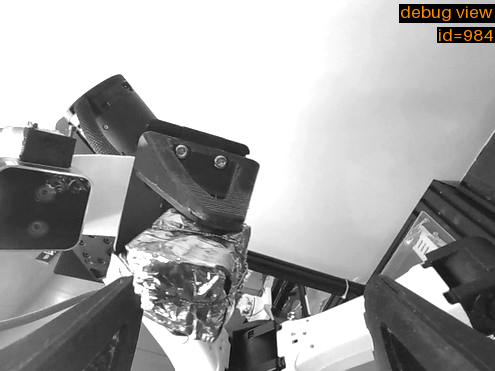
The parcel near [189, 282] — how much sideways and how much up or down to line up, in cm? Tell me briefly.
Translate 1.8 centimeters left and 1.0 centimeters up.

